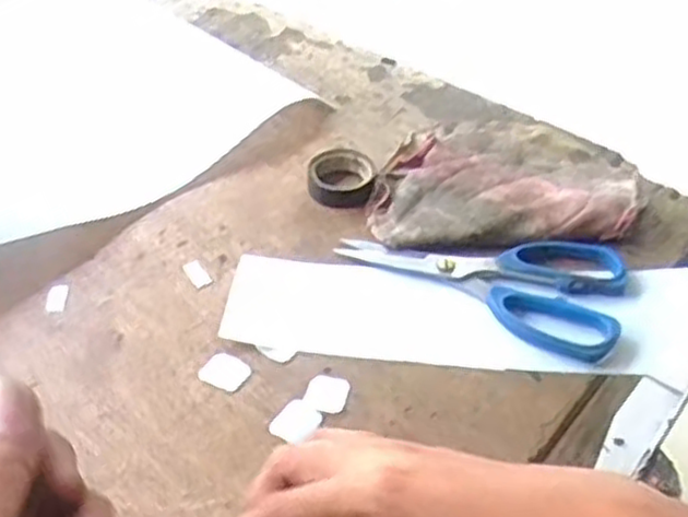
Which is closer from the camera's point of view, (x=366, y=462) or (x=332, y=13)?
(x=366, y=462)

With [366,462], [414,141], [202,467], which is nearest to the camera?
[366,462]

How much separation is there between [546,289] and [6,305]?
33.2cm

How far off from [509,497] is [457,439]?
111 millimetres

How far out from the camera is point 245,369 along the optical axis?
457mm

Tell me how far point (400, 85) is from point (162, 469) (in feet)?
1.315

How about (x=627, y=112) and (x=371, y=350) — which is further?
(x=627, y=112)

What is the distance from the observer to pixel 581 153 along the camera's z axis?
610 millimetres

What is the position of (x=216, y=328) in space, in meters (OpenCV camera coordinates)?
(-0.076, 0.042, 0.479)

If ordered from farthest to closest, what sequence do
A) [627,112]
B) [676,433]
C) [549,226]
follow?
[627,112]
[676,433]
[549,226]

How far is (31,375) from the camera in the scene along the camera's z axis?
450 millimetres

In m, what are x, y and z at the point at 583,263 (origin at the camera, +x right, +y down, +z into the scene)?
(0.151, 0.003, 0.513)

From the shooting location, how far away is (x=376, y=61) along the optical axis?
710mm

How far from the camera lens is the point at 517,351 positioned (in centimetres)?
46.9

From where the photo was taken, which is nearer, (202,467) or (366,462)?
(366,462)

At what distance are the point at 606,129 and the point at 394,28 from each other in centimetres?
63.4

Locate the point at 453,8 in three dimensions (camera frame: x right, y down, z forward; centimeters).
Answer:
(27.6, -62.9, 205.0)

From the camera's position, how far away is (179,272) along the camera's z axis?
0.516 meters

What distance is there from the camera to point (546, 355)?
0.464 m

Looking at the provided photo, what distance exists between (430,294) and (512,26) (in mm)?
1594

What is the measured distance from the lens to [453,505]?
315 millimetres

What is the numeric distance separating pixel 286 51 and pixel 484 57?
55.91 inches

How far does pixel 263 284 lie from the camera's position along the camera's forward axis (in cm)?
50.3
